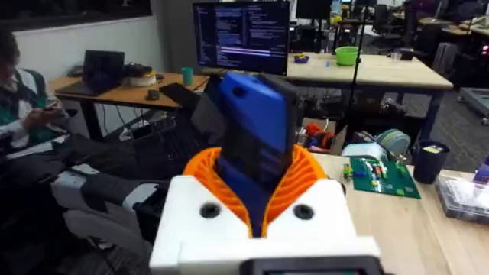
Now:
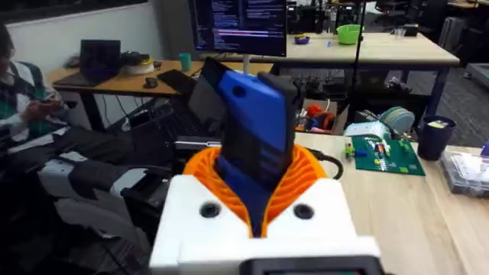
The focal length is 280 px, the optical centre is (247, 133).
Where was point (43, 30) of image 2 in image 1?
[48, 39]
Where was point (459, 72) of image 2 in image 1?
[453, 95]
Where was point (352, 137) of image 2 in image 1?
[350, 158]
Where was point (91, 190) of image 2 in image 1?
[102, 203]
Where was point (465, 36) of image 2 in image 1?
[458, 61]
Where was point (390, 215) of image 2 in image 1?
[386, 236]
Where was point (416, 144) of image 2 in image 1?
[411, 167]
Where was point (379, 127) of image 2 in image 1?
[376, 148]
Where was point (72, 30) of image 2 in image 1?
[76, 40]
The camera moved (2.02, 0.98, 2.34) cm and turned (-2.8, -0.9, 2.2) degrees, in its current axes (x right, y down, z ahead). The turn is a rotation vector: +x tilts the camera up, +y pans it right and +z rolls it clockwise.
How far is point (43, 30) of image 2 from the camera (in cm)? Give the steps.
In image 1: (48, 39)
Lens distortion: small
Corrected for the turn = (48, 39) rotated by (2.8, 0.9, -2.2) degrees = (48, 32)
Disparity in x = 48 - 43 = 5 px, too small to triangulate
Estimated depth ≈ 219.6 cm
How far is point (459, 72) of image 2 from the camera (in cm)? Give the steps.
In image 1: (453, 95)
Lens distortion: small
Corrected for the turn = (453, 95) rotated by (2.8, 0.9, -2.2) degrees = (460, 72)
Disparity in x = 460 - 459 = 1 px, too small to triangulate
Estimated depth ≈ 418.8 cm
